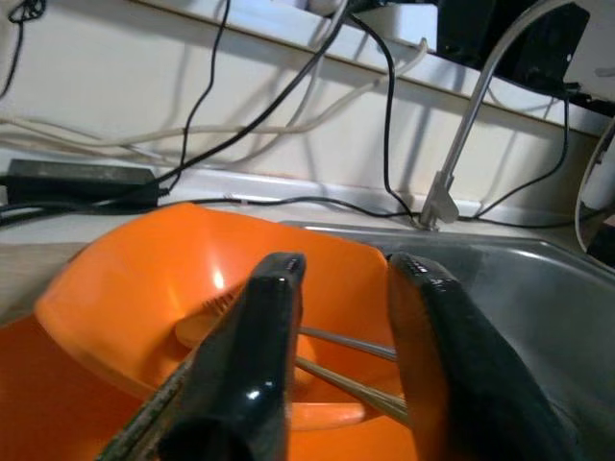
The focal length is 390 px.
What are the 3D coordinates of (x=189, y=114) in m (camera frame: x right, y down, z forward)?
(-0.137, -0.134, 0.444)

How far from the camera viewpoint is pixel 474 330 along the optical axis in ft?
0.211

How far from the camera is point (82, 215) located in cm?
37.7

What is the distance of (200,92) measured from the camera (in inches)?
17.24

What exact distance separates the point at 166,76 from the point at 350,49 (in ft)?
0.699

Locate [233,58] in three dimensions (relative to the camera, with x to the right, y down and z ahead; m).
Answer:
(-0.086, -0.197, 0.440)

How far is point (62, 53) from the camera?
1.238 feet

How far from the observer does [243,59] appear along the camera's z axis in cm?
44.4

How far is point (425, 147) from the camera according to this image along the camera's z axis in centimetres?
60.8

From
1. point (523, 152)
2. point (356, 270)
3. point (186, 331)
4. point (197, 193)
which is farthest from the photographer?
point (523, 152)

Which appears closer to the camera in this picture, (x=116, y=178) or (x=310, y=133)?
(x=116, y=178)

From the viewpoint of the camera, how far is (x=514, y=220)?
755mm

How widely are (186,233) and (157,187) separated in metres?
0.172

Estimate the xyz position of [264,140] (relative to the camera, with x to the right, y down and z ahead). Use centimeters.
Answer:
(-5.8, -11.7, 49.7)

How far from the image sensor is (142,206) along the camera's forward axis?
414 mm

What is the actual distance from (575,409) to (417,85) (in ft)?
1.706

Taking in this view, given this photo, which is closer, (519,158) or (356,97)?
(356,97)

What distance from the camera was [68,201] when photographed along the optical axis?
1.231 ft

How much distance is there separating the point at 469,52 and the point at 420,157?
0.607 ft

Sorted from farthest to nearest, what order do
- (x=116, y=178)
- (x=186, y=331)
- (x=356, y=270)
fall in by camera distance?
(x=116, y=178)
(x=356, y=270)
(x=186, y=331)

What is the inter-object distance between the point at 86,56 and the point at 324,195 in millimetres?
324

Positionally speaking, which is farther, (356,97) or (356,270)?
(356,97)

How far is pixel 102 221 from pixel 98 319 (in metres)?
0.232
